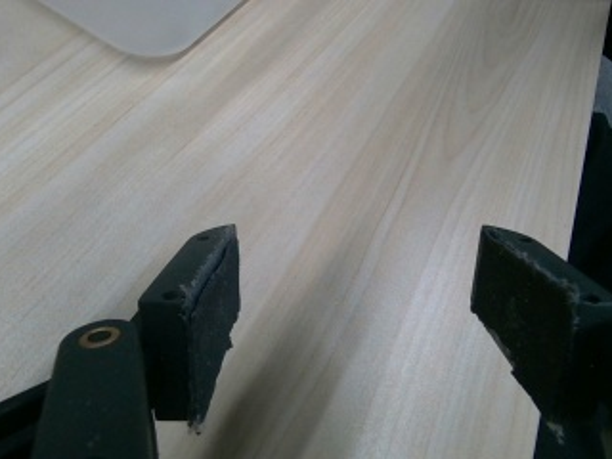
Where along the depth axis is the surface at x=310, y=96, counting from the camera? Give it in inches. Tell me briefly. Close to 7.5 inches.
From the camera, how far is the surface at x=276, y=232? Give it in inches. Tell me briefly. Maybe 6.1 inches.
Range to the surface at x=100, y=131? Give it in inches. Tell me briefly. 6.1 inches from the camera.
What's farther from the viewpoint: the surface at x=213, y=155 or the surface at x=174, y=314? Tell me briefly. Farther: the surface at x=213, y=155
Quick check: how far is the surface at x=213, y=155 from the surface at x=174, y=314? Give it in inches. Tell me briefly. 4.1 inches or so.
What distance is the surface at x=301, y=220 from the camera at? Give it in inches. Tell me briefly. About 6.3 inches.
